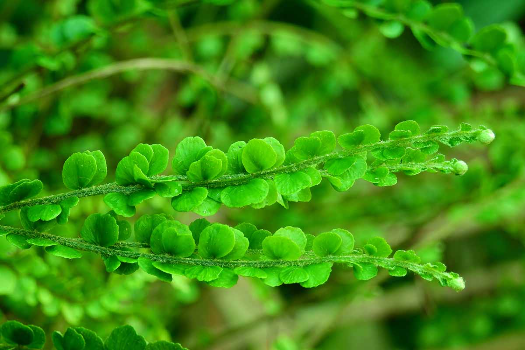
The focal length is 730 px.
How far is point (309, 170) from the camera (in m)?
0.230
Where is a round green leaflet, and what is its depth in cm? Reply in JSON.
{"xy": [100, 229], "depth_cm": 23.2}
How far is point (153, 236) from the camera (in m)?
0.232
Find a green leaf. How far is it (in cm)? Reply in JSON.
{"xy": [245, 194], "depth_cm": 22.4}
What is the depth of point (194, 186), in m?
0.231
